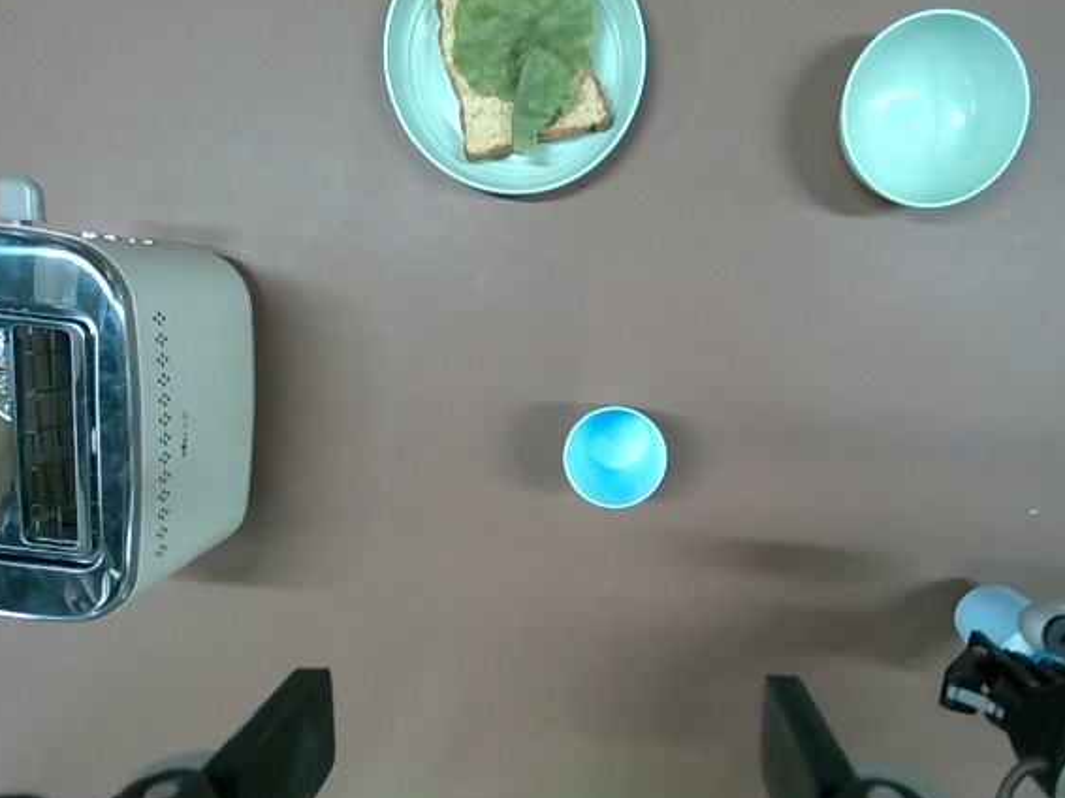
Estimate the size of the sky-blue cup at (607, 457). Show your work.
Physical size ≈ 8.4 cm
Edges: (563, 457), (667, 457)
Apparent size = 667 − 563 = 104 px
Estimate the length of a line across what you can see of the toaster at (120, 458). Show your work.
Physical size ≈ 24.2 cm
Edges: (120, 238), (120, 605)
Apparent size = 605 − 238 = 367 px
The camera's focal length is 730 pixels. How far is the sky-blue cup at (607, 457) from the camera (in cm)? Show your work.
Depth = focal length × physical size ÷ apparent size = 730 × 8.4 ÷ 104 = 59.0 cm
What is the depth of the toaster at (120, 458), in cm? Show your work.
Depth = focal length × physical size ÷ apparent size = 730 × 24.2 ÷ 367 = 48.1 cm
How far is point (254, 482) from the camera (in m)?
0.641
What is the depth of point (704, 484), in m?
0.635
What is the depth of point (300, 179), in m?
0.592
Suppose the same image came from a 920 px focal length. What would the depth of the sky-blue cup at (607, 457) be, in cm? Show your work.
Depth = focal length × physical size ÷ apparent size = 920 × 8.4 ÷ 104 = 74.3 cm
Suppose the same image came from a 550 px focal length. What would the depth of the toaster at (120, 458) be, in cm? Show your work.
Depth = focal length × physical size ÷ apparent size = 550 × 24.2 ÷ 367 = 36.3 cm
